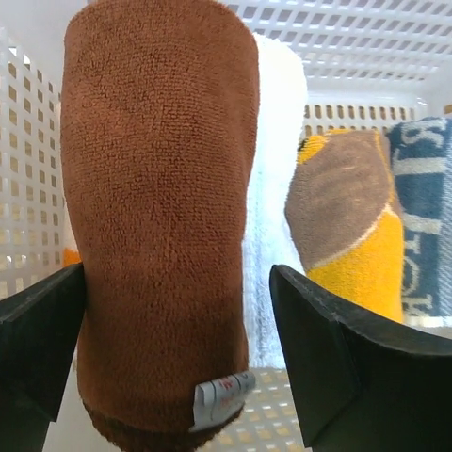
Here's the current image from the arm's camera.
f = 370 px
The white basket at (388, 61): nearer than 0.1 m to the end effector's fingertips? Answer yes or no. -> no
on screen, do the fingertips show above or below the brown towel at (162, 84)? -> below
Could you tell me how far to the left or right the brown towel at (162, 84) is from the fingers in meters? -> left: 0.004 m
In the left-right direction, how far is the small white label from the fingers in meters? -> right: 0.014 m
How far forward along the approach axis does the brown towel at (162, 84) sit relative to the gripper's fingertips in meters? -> approximately 0.028 m
